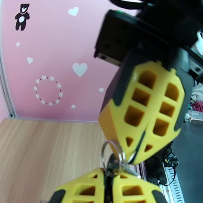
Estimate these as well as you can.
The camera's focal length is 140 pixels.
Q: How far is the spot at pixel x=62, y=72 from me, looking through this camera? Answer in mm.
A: Approximately 645 mm
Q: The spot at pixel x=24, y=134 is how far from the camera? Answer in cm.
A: Approximately 59 cm
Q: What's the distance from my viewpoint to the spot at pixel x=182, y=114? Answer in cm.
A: Approximately 8 cm
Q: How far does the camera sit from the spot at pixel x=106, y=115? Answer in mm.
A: Approximately 84 mm
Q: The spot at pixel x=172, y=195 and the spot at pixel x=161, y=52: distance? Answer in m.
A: Approximately 0.46 m
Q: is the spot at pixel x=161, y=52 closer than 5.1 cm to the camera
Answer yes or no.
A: No
